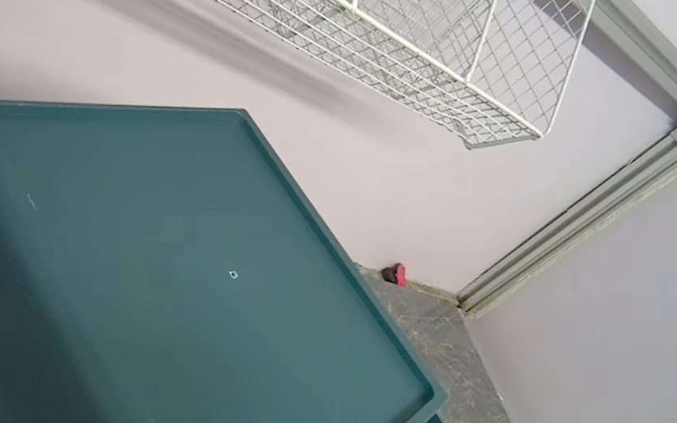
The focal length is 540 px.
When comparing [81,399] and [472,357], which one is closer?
[81,399]

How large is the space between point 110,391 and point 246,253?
0.350 feet

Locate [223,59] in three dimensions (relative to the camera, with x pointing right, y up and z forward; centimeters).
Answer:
(-11.5, 13.3, 53.5)

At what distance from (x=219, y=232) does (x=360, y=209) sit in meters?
0.503

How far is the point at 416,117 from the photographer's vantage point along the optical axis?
26.75 inches

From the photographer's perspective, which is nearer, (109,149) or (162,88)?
(109,149)

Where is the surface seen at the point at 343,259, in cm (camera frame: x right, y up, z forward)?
(0.0, -2.7, 30.9)

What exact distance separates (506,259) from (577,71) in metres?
0.326

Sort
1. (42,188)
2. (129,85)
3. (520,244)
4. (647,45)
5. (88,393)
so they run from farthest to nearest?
(520,244)
(647,45)
(129,85)
(42,188)
(88,393)

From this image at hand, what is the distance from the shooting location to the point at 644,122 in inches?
32.54

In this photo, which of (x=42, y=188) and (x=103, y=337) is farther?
(x=42, y=188)

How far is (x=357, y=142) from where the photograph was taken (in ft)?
2.196

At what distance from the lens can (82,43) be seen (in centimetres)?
46.5

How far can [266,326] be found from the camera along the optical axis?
0.238m

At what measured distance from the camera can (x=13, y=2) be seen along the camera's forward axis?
421mm

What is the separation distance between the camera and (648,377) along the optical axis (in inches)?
30.78

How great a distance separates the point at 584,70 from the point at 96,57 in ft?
1.779

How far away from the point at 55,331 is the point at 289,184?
0.577 feet

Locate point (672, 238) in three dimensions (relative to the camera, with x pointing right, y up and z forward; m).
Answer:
(0.431, -0.045, 0.834)

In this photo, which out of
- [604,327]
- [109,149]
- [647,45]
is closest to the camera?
[109,149]

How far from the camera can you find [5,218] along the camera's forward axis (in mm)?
178

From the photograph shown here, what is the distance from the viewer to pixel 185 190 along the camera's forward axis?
10.18 inches

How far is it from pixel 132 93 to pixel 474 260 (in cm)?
61.9
